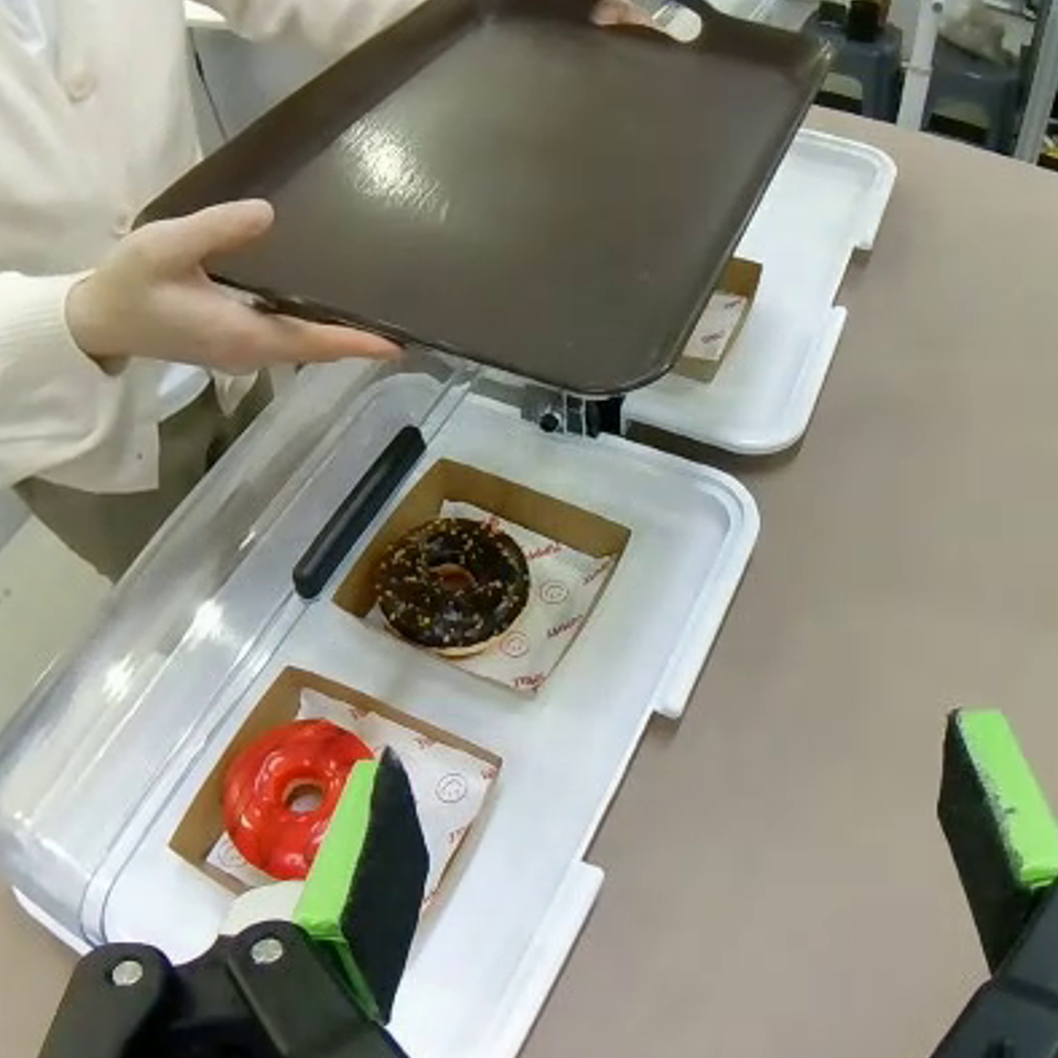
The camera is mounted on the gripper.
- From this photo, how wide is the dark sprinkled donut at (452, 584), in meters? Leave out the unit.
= 0.091
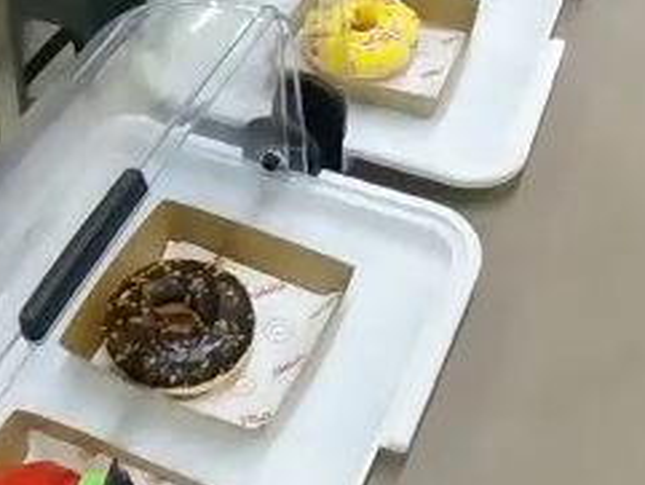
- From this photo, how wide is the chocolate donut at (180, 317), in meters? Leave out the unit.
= 0.090
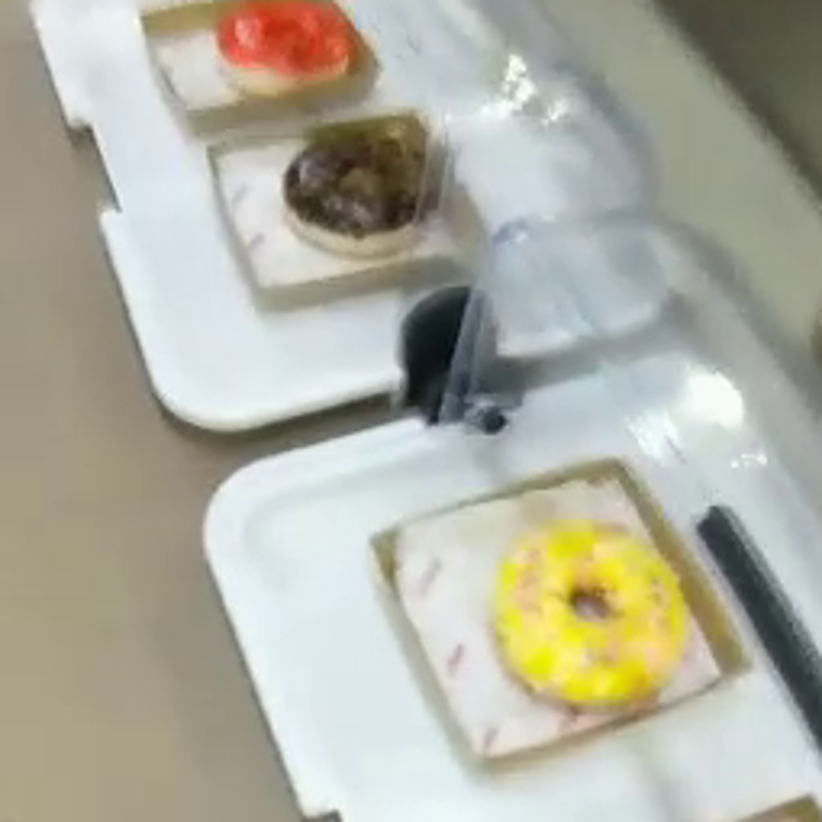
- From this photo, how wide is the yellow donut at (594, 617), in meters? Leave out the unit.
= 0.093
